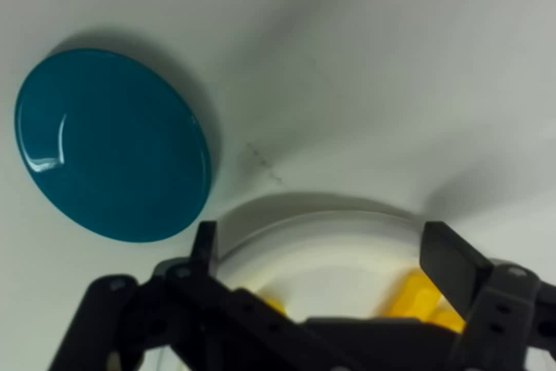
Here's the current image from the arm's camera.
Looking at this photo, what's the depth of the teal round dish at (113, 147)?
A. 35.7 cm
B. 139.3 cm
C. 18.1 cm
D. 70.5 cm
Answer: C
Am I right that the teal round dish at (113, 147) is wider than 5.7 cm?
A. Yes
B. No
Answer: A
